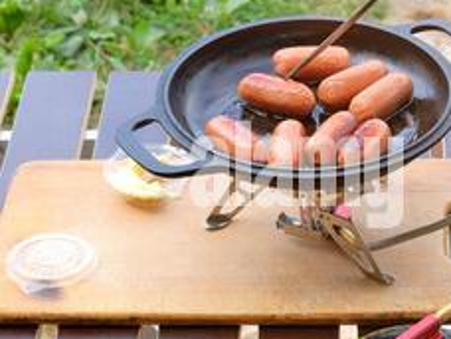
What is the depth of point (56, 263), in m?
2.35
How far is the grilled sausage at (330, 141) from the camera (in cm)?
224.4
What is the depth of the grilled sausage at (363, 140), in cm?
221.7
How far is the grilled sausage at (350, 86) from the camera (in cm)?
236.5
